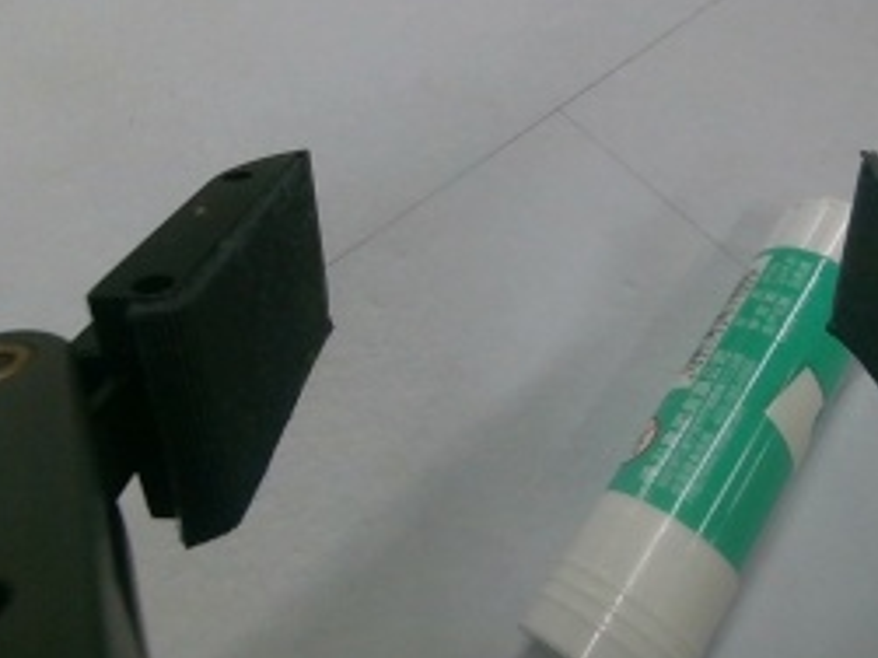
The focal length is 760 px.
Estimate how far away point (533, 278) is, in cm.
16.2
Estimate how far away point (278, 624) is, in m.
0.13
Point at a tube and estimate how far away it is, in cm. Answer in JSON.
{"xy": [718, 435], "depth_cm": 12.1}
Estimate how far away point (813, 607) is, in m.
0.13
